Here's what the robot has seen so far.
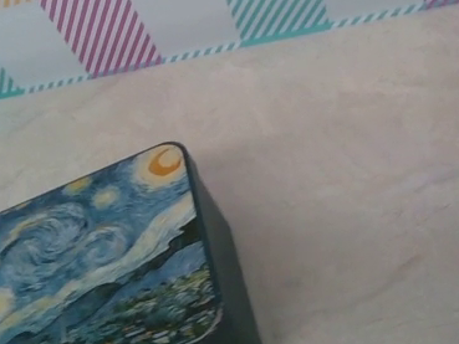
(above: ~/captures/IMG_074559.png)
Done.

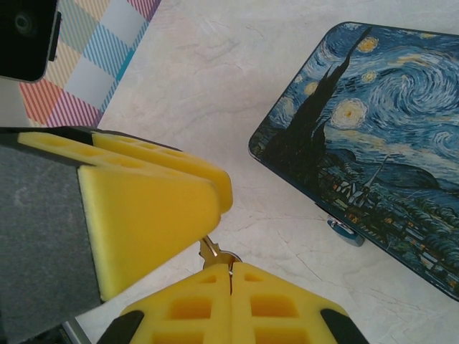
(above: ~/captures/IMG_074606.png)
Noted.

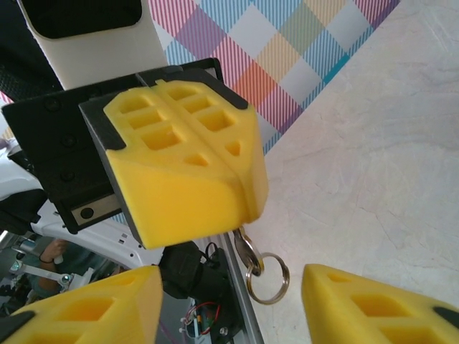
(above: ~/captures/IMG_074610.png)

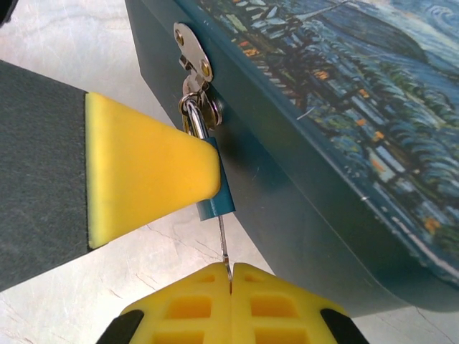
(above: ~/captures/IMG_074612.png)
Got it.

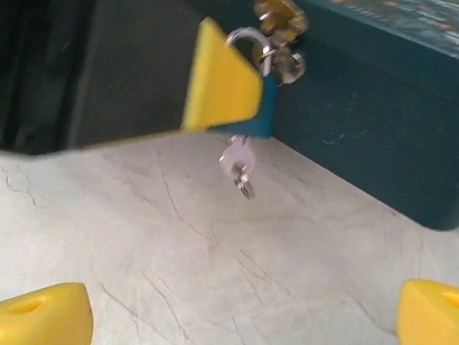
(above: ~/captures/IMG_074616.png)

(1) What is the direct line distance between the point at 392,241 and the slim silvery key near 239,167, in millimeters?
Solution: Roughly 85mm in a straight line.
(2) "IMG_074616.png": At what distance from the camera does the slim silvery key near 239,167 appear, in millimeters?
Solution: It's 171mm away.
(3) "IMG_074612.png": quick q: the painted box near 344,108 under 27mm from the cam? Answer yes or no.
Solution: no
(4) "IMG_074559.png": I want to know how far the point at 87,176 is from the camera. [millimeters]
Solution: The point at 87,176 sits about 294mm away.
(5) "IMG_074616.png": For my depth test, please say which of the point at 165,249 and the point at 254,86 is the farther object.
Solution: It's the point at 165,249.
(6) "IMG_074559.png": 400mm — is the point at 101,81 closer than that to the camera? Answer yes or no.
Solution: no
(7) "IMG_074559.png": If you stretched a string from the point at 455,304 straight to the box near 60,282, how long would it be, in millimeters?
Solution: It comes to 202mm.
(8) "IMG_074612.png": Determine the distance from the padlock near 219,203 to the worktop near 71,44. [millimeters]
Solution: About 293mm.
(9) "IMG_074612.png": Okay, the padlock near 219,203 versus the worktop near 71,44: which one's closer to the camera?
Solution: It looks like the padlock is nearer.
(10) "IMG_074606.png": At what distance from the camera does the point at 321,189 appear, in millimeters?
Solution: Estimated at 182mm.
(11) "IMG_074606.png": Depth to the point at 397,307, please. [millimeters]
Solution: Close to 197mm.
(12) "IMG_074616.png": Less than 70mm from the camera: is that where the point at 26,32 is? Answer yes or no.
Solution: no
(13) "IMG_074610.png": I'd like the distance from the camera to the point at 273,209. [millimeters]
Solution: That's 558mm.
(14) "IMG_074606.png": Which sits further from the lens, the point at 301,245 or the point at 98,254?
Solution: The point at 301,245 is the farther one.
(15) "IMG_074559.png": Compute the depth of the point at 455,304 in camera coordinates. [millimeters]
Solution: It's 242mm away.
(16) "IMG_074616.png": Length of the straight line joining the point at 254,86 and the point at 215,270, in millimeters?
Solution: About 96mm.
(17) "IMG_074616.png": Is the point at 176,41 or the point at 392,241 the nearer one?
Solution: The closer one is the point at 176,41.
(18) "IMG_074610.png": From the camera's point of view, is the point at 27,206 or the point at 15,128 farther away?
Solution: Farther: the point at 27,206
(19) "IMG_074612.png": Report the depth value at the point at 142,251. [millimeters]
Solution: The depth is 194mm.
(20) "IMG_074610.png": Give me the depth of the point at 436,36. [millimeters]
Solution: 475mm, roughly.
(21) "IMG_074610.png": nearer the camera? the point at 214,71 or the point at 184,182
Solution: The point at 184,182.
